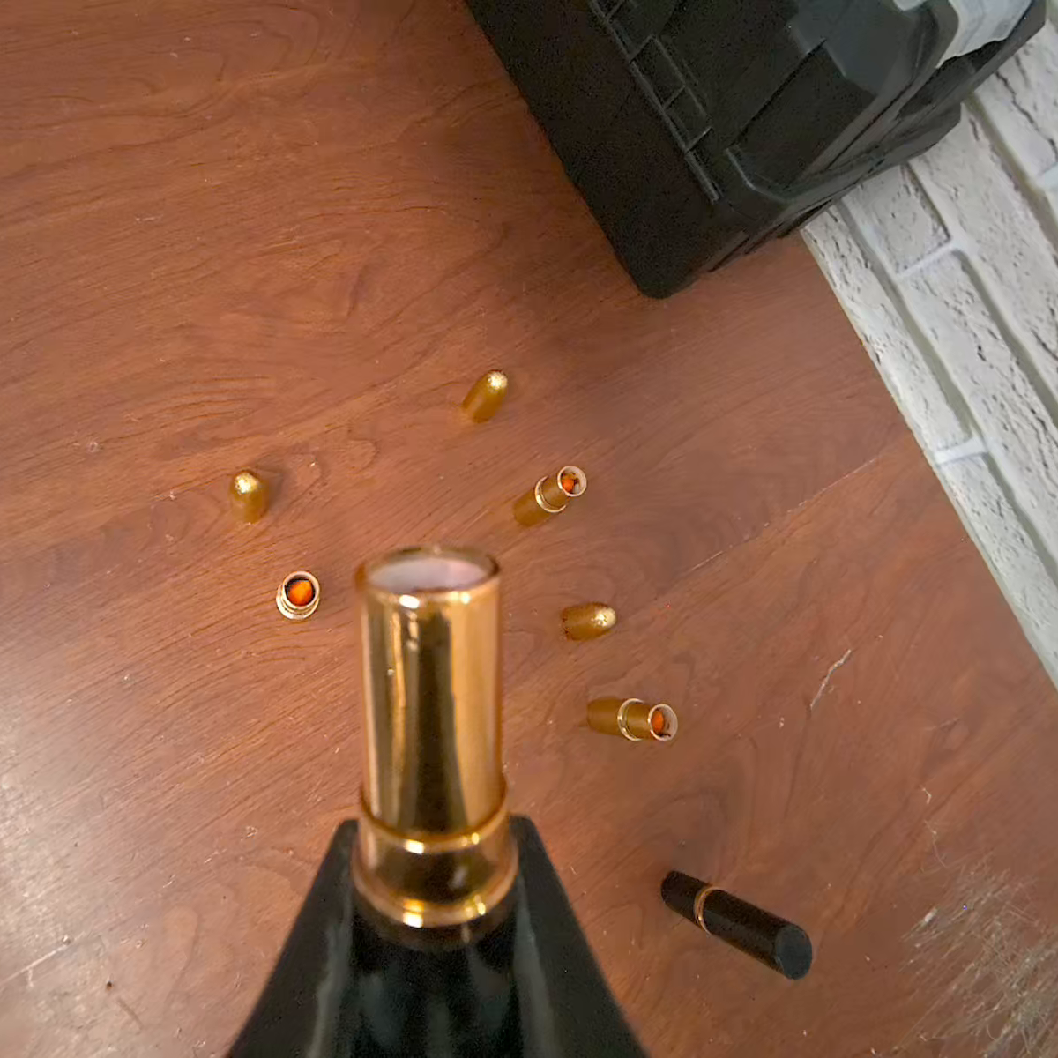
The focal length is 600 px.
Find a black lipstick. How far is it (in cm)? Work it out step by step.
Pixel: (733, 924)
Edge pixels: (661, 883), (812, 961)
Apparent size = sqrt((812 - 661)^2 + (961 - 883)^2) = 170 px
Real size: about 7.8 cm
Depth = focal length * real size / apparent size = 600 * 7.8 / 170 = 27.5 cm
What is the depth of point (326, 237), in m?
0.365
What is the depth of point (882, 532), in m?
0.429
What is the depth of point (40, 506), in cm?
29.1
